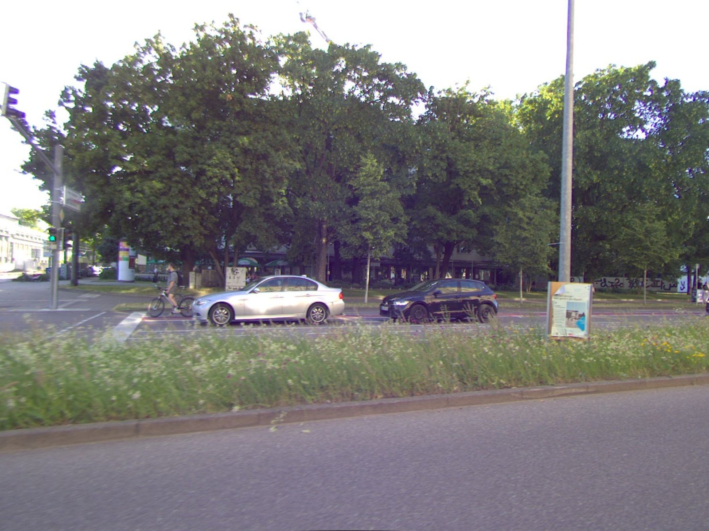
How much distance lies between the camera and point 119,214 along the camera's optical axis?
22.0 meters

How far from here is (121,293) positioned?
2340 centimetres

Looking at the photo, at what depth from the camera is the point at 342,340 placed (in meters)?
6.81

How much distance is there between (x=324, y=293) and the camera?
42.9 ft

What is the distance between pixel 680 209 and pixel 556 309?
37225mm

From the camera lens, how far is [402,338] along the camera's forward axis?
22.0ft

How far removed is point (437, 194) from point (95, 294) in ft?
67.6

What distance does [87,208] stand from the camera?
884 inches

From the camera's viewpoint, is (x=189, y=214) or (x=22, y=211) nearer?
(x=189, y=214)

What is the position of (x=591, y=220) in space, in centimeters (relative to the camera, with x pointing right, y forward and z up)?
(1802, 3333, 329)

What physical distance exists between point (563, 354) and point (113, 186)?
22295 mm

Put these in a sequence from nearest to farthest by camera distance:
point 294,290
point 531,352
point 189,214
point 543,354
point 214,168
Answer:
point 531,352 < point 543,354 < point 294,290 < point 214,168 < point 189,214

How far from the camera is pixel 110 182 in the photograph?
21.8 meters

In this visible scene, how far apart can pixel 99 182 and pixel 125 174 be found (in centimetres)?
127

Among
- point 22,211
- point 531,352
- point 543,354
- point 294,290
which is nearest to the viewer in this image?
point 531,352

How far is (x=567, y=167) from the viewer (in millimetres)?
7178

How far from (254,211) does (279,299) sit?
436 inches

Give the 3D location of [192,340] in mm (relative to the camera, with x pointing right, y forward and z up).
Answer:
(-2188, 5861, -968)

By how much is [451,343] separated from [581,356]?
5.73 feet

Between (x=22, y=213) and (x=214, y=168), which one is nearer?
(x=214, y=168)

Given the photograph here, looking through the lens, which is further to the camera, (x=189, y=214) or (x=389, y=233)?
(x=189, y=214)

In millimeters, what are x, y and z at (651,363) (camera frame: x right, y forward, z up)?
(4238, 6240, -1346)

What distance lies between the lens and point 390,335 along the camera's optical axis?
6855 mm
